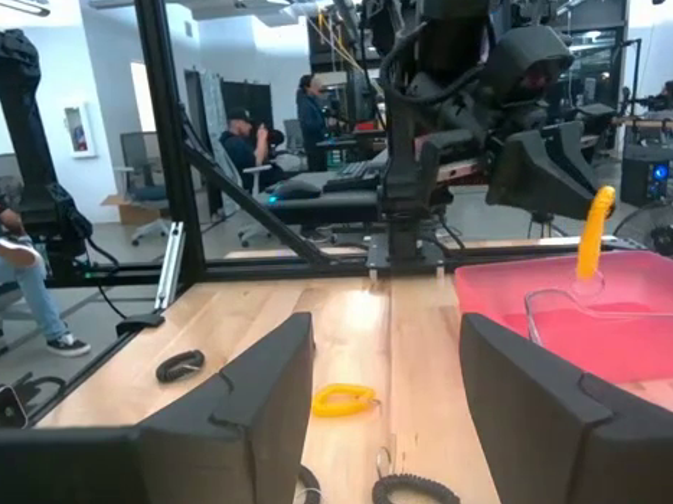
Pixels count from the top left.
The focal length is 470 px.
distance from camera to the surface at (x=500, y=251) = 30.9 inches
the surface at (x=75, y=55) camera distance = 177.2 inches
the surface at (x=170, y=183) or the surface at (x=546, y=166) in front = The surface at (x=546, y=166)
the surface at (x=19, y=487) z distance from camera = 1.4 inches
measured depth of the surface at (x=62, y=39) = 175.3 inches
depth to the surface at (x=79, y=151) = 185.0 inches
